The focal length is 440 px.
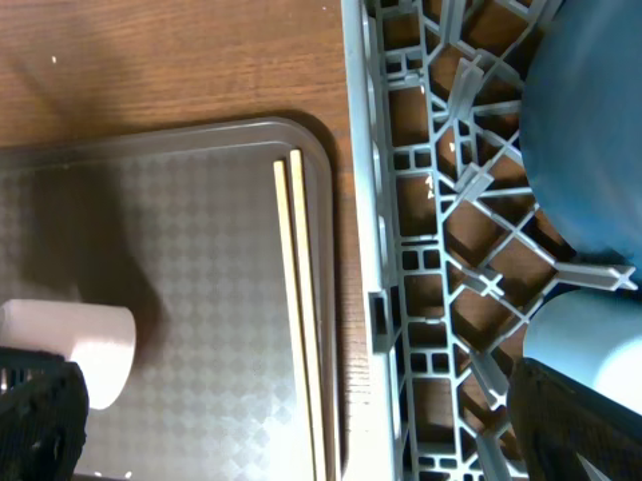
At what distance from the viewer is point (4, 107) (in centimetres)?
38.9

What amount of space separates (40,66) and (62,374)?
0.412 meters

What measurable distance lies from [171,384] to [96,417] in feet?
0.264

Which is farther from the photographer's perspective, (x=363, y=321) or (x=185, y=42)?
(x=185, y=42)

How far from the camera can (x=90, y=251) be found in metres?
0.361

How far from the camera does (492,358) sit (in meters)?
0.277

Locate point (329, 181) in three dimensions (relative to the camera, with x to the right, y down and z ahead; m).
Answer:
(0.006, -0.043, 0.314)

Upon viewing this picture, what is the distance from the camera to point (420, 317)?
11.76 inches

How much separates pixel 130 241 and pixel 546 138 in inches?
12.00

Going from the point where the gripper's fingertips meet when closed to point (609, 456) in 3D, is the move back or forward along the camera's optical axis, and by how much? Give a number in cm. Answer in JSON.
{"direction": "back", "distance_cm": 2.3}

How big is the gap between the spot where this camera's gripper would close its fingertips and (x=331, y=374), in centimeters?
22.3

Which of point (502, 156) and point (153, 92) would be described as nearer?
point (502, 156)

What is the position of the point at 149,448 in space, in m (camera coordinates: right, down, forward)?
(-0.140, 0.169, 0.343)

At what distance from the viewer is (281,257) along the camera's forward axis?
32.3 cm

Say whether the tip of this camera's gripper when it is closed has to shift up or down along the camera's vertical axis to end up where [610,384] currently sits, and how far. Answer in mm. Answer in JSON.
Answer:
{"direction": "down", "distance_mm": 23}

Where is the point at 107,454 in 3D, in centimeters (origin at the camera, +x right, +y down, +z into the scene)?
(-18.0, 18.1, 35.1)

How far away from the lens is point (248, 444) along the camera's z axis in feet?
1.066

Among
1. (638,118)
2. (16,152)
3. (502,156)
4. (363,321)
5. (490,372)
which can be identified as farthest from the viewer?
(16,152)

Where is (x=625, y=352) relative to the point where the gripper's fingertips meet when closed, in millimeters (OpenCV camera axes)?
(129, 10, 87)

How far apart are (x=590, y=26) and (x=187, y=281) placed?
0.969ft

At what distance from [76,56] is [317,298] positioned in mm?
307

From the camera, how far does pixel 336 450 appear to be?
30.6 cm

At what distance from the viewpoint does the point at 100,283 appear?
0.357 m

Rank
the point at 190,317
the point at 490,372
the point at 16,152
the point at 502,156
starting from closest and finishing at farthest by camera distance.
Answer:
the point at 490,372 → the point at 502,156 → the point at 190,317 → the point at 16,152

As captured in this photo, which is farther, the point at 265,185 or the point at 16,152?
the point at 16,152

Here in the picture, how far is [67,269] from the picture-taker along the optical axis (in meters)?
0.365

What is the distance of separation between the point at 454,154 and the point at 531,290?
101 millimetres
